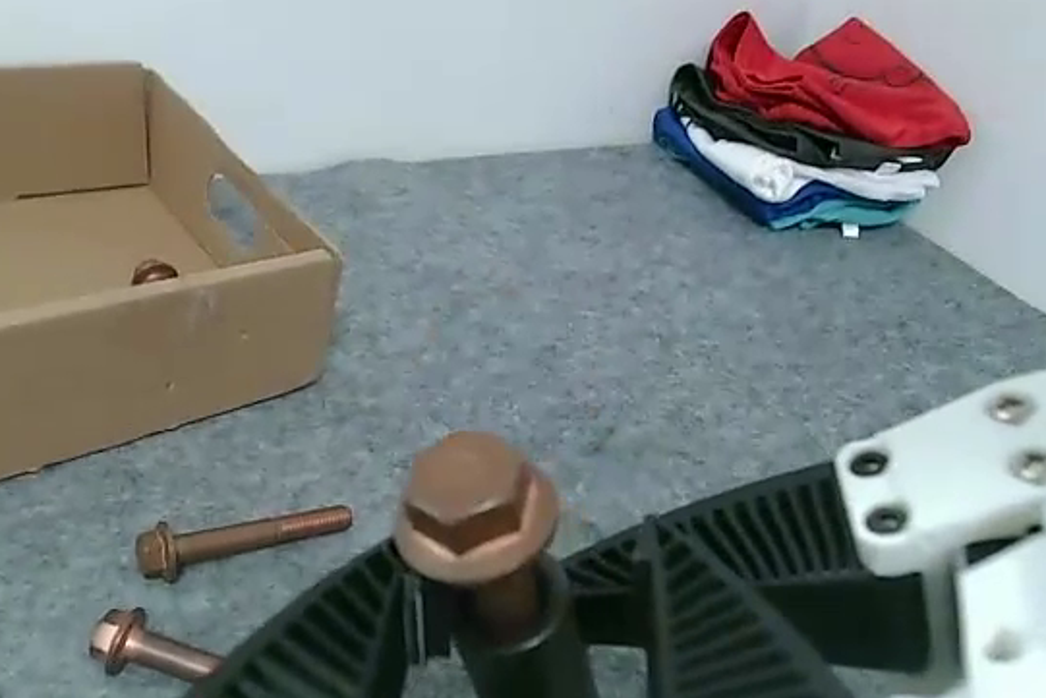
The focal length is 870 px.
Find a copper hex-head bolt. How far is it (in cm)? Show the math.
Position in the image: (476, 517)
Edges: (442, 580), (535, 469)
Size in the image = √((535 − 442)² + (580 − 469)²) = 145 px
Actual size ≈ 1.8 cm
Depth = focal length × actual size ÷ size in the image = 870 × 1.8 ÷ 145 = 10.8 cm
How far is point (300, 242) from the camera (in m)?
0.37
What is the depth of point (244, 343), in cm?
34.1
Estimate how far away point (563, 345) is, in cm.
45.8
